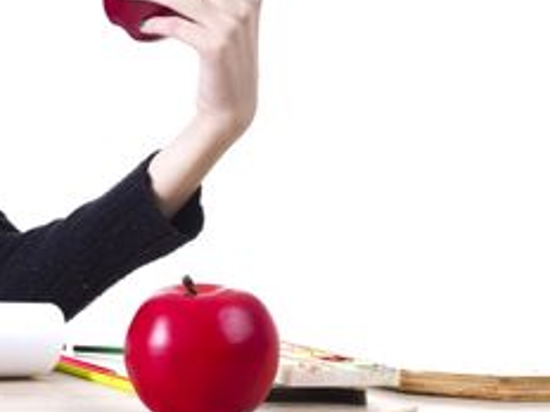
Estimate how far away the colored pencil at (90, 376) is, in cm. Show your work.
Opposite edges: (58, 361), (132, 386)
Physical size across the line of sight ≈ 4.8 cm
Apparent size = sqrt((132 - 58)^2 + (386 - 361)^2) = 78 px
Focal length ≈ 3190 px
Distance from the camera = focal length * physical size / apparent size = 3190 * 4.8 / 78 = 196.3 cm
